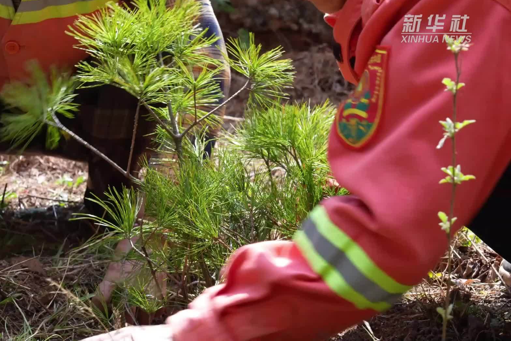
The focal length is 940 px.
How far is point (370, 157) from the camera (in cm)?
97.6
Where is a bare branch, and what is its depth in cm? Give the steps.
Position in the image: (90, 147)
Endpoints: (51, 114), (140, 181)
Size in pixels = √((140 − 51)² + (181 − 114)²) = 111 px
True size ≈ 15.3 cm
Distance from the camera = focal length × true size ÷ size in pixels = 940 × 15.3 ÷ 111 = 129.6 cm
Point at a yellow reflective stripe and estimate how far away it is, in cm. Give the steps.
Position in the image: (354, 252)
Endpoints: (311, 212), (404, 292)
Size in pixels = √((404 − 311)² + (292 − 212)²) = 123 px
True size ≈ 12.5 cm
Distance from the camera = focal length × true size ÷ size in pixels = 940 × 12.5 ÷ 123 = 95.5 cm
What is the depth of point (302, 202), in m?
1.285
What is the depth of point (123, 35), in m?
1.235
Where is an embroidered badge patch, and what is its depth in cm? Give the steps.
Position in the image: (364, 102)
Endpoints: (349, 145), (385, 47)
Size in pixels = √((385 − 349)² + (145 − 47)²) = 104 px
True size ≈ 11.3 cm
Distance from the camera = focal length × true size ÷ size in pixels = 940 × 11.3 ÷ 104 = 102.1 cm
